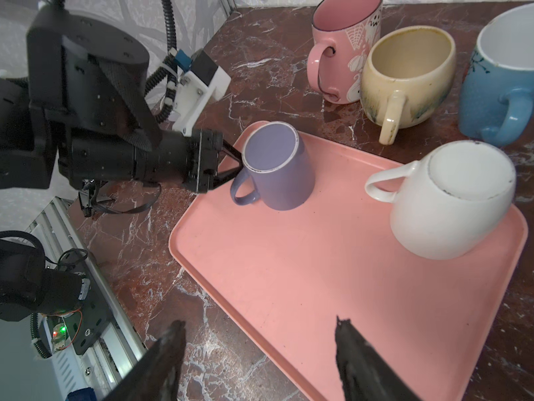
Question: If a robot cleared objects in order of distance from the camera, farthest first, would the white mug at pixel (448, 208) be cleared before the purple mug at pixel (275, 166)?
Answer: no

Question: Which side should I shove the white mug at pixel (448, 208) from, right or left, so it slides out of the frame across the more distant side edge?
Answer: right

Question: If we want the purple mug at pixel (275, 166) and the white mug at pixel (448, 208) less likely to touch, which way should the white mug at pixel (448, 208) be nudged sideways in the picture, left or right?
Answer: right

